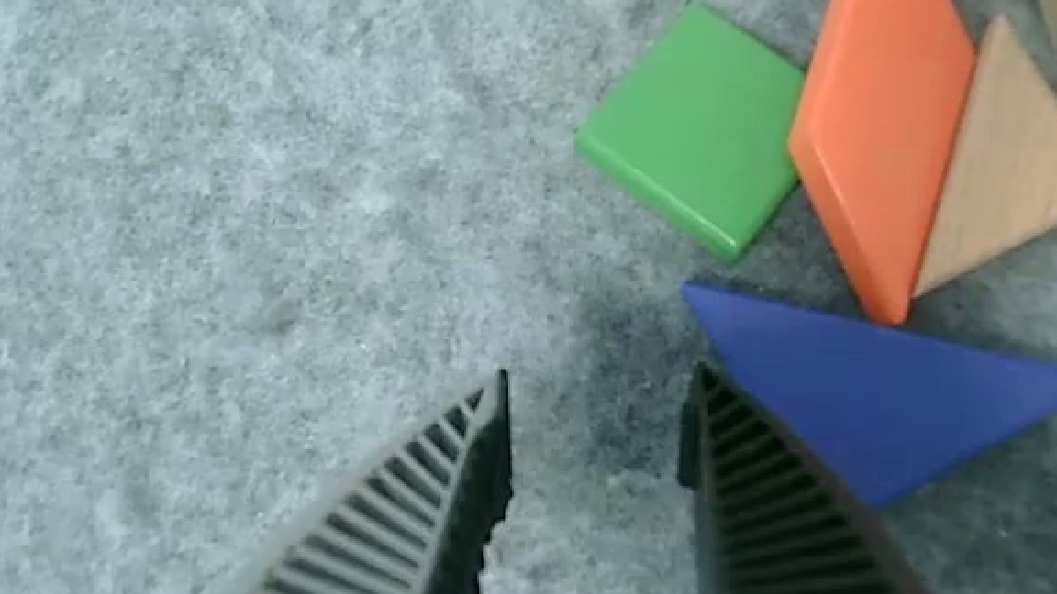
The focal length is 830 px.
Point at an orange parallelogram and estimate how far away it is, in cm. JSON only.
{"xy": [890, 70], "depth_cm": 12.3}
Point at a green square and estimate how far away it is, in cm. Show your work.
Position in the image: (690, 129)
Opposite edges: (633, 68), (789, 189)
Apparent size = √((789 − 633)² + (189 − 68)²) = 197 px
Real size ≈ 3.2 cm
Distance = focal length × real size ÷ apparent size = 830 × 3.2 ÷ 197 = 13.5 cm
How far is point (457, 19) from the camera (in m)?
0.158
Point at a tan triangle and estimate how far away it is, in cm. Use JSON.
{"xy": [1021, 175], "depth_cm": 12.4}
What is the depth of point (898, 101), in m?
0.124
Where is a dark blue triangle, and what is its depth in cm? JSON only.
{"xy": [896, 406], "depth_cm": 12.1}
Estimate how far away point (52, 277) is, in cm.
17.2
